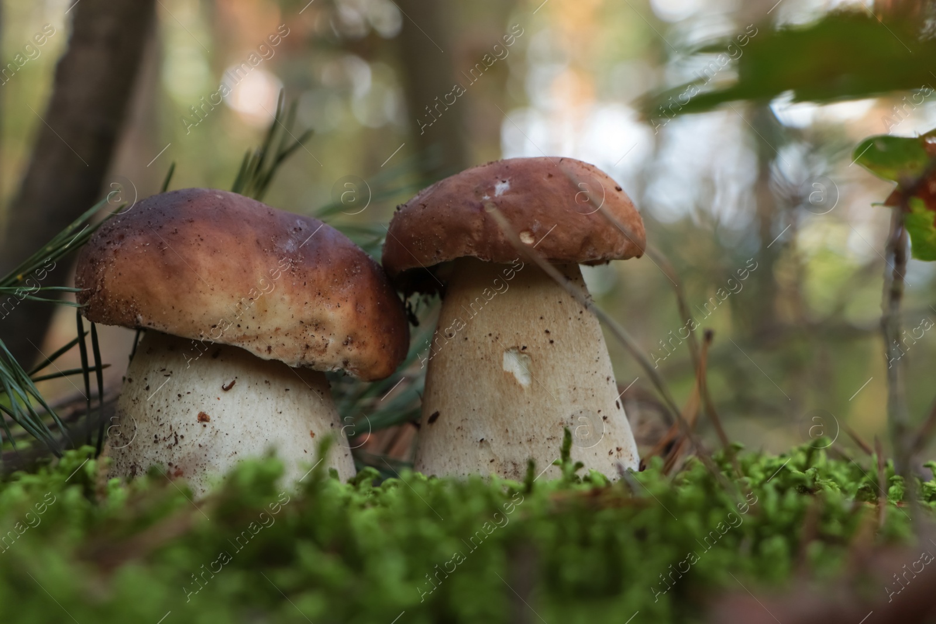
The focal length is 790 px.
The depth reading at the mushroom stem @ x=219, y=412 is 21.2cm.
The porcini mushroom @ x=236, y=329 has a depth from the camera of 19.3cm.
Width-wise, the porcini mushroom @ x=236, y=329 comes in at 8.5cm.
